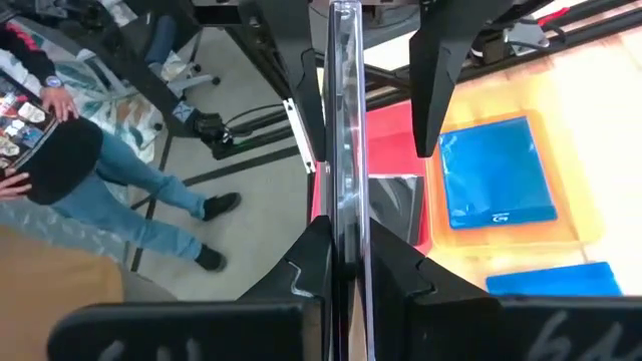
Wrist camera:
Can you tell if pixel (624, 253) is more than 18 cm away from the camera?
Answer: Yep
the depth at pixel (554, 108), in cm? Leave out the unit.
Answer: 50.5
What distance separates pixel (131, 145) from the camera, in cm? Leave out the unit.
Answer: 259.4
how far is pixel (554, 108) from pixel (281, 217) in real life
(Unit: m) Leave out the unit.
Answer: 1.387
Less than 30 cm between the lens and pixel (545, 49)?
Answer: Nope
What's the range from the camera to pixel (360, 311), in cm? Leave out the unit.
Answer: 8.4
